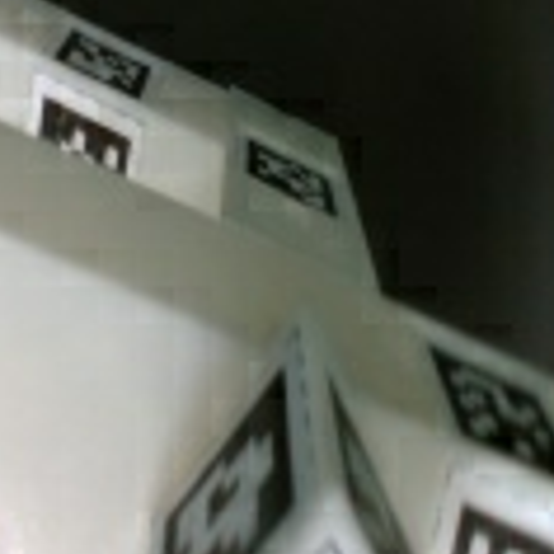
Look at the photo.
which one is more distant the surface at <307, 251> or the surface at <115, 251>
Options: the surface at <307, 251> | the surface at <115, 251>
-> the surface at <307, 251>
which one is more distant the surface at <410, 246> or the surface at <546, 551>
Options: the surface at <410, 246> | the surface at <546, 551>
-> the surface at <410, 246>
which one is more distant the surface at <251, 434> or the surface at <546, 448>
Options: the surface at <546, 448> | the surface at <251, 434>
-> the surface at <546, 448>
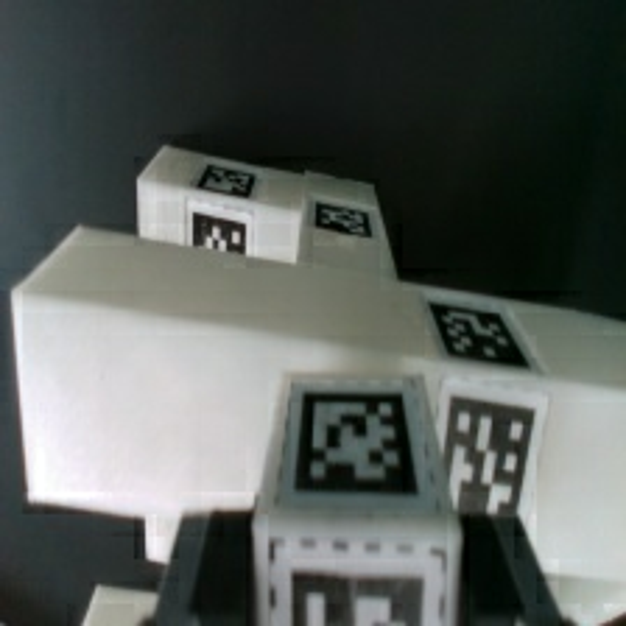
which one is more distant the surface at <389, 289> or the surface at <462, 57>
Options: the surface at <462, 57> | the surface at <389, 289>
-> the surface at <462, 57>
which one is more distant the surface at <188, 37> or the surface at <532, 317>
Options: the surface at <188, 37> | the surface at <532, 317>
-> the surface at <188, 37>
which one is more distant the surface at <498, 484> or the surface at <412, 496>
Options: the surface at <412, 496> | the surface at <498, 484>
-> the surface at <498, 484>
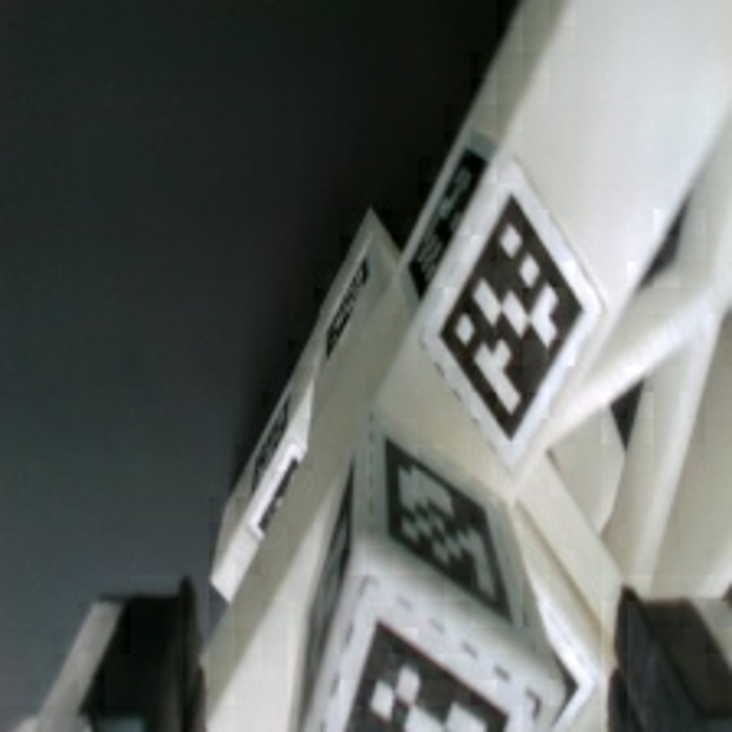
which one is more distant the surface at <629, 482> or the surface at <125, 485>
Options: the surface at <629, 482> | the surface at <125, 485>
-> the surface at <125, 485>
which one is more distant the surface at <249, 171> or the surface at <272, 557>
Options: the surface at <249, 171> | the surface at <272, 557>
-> the surface at <249, 171>
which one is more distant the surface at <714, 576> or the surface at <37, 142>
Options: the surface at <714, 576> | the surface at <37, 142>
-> the surface at <37, 142>
